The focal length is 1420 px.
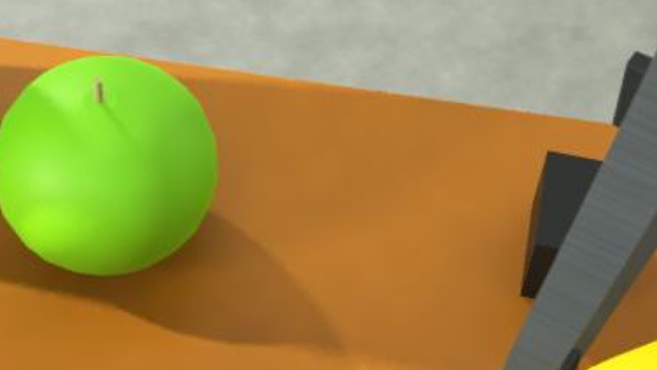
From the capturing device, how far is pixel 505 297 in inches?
20.35

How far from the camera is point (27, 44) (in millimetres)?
576

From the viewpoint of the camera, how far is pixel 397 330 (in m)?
0.506

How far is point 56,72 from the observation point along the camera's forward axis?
1.588 feet

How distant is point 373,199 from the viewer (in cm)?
53.9

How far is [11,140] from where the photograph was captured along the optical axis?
47.3 centimetres
